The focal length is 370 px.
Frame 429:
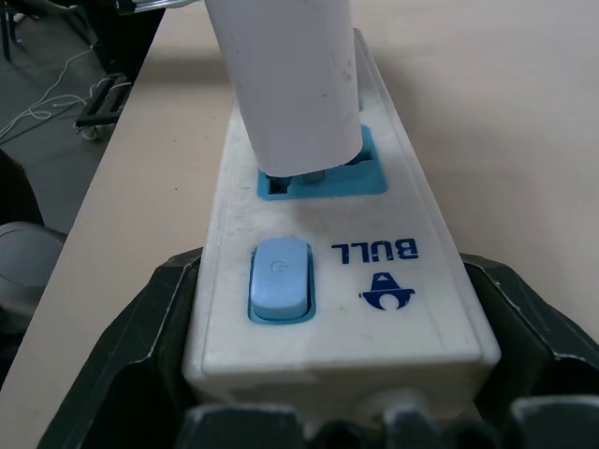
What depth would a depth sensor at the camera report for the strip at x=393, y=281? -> about 69 mm
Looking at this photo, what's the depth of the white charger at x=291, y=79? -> about 69 mm
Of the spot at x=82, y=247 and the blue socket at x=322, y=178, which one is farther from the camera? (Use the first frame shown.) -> the spot at x=82, y=247
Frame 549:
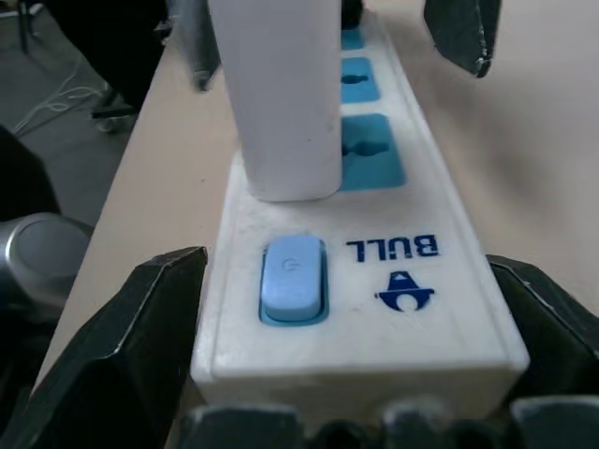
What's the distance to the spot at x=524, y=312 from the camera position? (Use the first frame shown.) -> about 62 mm
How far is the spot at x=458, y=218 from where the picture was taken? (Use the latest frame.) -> about 81 mm
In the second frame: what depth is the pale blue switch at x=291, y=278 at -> about 71 mm
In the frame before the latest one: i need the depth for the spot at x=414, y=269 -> about 71 mm
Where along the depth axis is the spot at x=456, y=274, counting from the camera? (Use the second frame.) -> about 71 mm
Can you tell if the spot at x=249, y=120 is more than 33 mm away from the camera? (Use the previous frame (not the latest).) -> yes
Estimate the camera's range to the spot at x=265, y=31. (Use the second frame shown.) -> about 63 mm
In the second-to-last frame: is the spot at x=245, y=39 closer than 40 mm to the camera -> no
